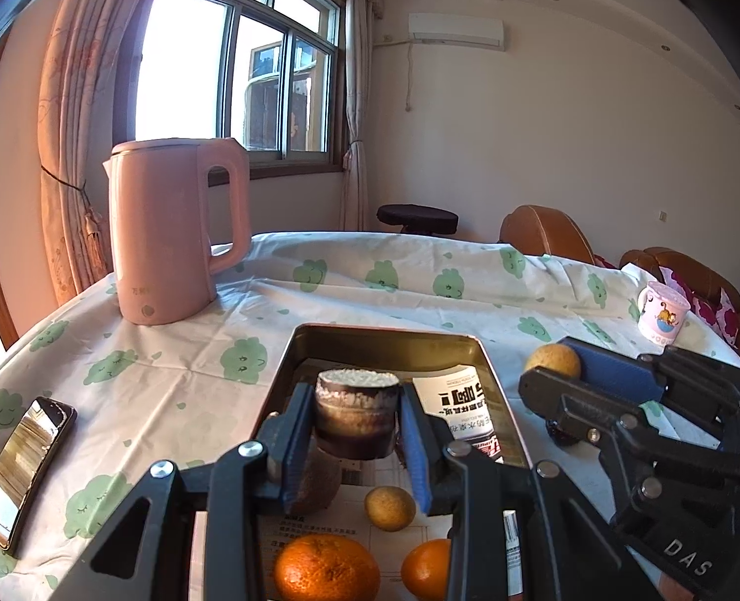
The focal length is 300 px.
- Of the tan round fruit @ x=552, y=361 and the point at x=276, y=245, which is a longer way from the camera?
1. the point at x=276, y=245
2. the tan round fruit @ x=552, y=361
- 1
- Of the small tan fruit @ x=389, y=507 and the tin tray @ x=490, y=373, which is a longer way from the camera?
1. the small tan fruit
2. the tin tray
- 2
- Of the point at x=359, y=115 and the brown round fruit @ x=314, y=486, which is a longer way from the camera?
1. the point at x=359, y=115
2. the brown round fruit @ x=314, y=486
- 1
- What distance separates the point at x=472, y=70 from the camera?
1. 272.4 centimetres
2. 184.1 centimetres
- 2
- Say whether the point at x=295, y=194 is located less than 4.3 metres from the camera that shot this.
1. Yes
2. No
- 1
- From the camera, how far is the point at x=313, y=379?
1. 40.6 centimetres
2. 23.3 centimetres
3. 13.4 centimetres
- 2
